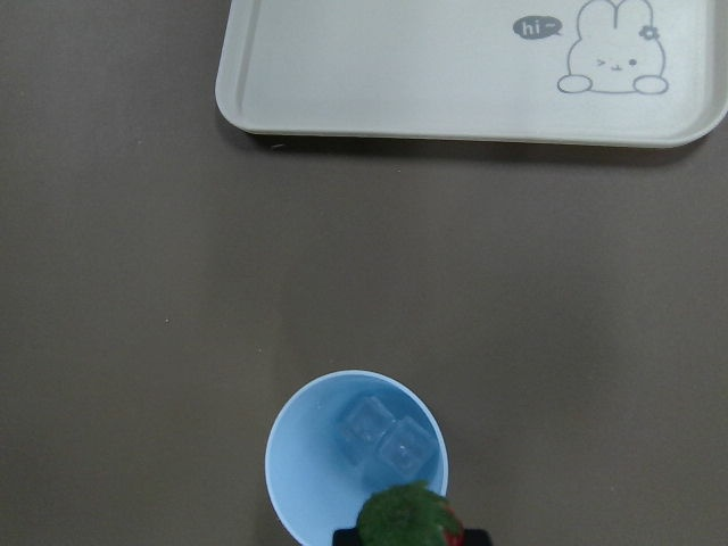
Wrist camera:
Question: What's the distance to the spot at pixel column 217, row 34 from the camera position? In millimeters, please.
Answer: 374 millimeters.

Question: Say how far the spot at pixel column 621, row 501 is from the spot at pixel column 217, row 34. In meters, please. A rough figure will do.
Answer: 0.38 meters.

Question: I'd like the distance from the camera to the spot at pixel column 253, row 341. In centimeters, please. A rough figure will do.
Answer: 32 centimeters.

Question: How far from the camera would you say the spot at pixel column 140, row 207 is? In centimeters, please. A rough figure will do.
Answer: 36 centimeters.

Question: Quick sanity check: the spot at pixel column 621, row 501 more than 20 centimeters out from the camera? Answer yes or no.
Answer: Yes.

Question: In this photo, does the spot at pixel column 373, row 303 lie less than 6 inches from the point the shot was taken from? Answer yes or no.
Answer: No.

